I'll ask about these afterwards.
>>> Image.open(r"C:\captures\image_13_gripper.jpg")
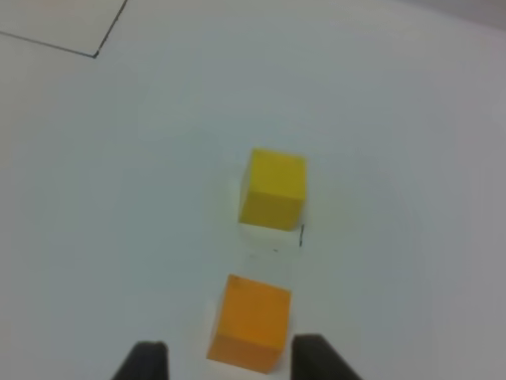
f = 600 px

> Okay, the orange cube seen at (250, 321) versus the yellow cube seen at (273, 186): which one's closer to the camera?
the orange cube
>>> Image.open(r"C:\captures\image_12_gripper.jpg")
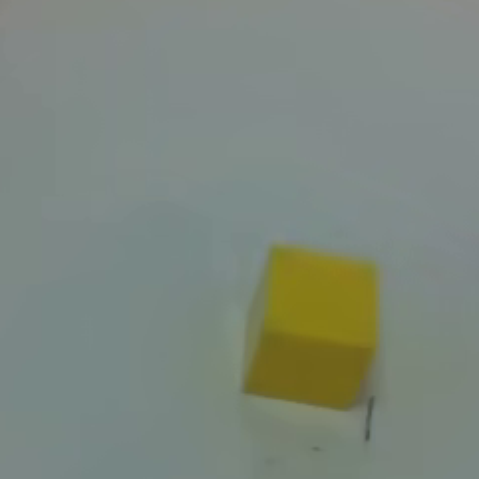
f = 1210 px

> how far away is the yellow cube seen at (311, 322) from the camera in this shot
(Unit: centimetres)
41.8 centimetres
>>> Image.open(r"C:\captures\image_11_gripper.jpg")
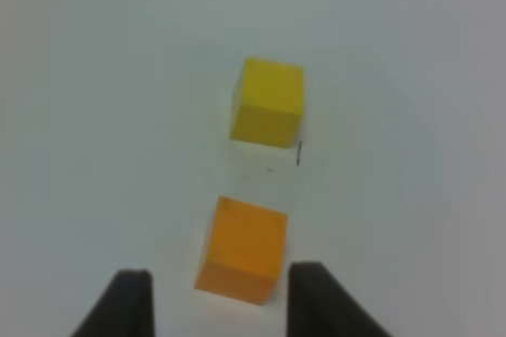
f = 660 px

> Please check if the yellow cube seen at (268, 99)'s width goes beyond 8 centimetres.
no
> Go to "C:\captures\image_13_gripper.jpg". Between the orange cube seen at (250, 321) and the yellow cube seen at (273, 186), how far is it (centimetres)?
10.6 centimetres
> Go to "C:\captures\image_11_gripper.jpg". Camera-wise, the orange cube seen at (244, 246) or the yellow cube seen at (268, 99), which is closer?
the orange cube
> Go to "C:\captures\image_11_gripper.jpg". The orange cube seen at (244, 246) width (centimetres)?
4.1 centimetres
